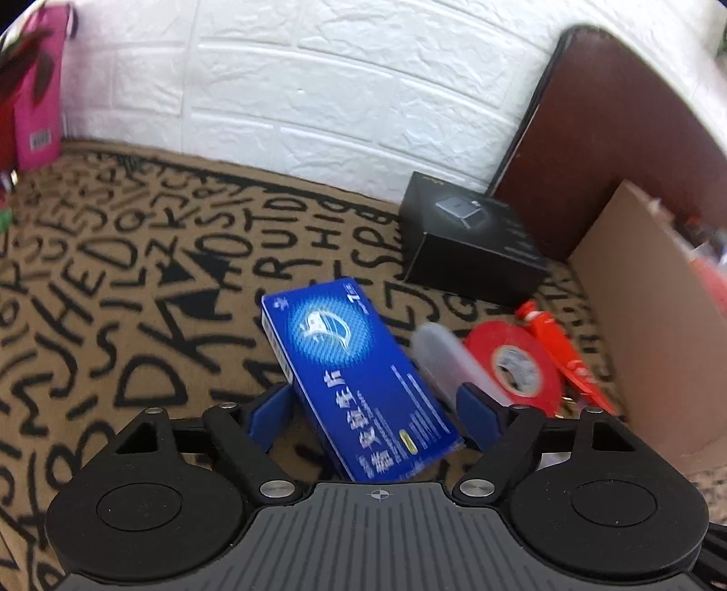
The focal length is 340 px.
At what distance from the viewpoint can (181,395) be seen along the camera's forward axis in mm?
138

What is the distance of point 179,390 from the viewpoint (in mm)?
139

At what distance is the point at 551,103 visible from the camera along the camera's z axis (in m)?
0.234

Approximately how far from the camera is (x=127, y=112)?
9.78 inches

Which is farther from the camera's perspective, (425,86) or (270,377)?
(425,86)

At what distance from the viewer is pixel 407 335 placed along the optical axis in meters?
0.206

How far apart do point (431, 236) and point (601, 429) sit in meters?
0.157

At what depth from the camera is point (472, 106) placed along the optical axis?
10.24 inches

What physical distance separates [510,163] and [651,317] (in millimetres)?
189

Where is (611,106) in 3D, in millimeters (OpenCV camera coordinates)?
(221, -191, 219)

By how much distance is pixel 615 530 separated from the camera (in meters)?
0.038

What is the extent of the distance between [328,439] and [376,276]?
0.129 metres

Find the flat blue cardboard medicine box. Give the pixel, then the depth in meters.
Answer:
[359,382], 0.151 meters

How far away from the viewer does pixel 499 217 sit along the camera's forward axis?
0.256m

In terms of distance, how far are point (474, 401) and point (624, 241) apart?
0.851 ft

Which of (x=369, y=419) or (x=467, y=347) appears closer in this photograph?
(x=369, y=419)

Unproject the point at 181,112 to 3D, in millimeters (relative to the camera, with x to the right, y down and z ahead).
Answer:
(-200, -200, 260)

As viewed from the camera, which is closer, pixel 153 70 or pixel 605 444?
pixel 605 444
